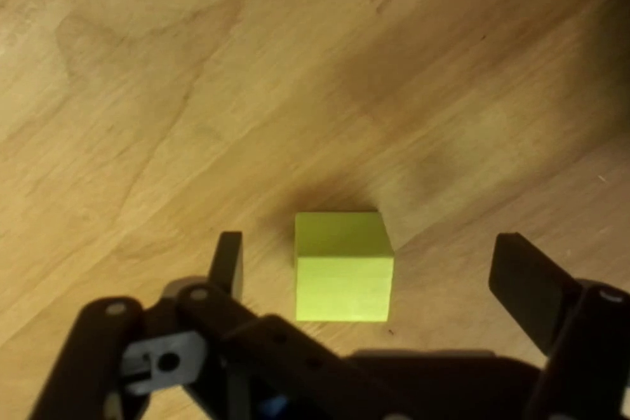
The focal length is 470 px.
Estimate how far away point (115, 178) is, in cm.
18.1
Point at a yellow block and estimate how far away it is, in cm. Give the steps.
Pixel: (343, 286)
Edge pixels: (344, 212), (344, 321)
Apparent size = 321 - 212 = 109 px
Real size ≈ 4.1 cm
Depth = focal length * real size / apparent size = 470 * 4.1 / 109 = 17.7 cm
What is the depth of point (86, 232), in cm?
19.0
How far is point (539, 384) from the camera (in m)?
0.077
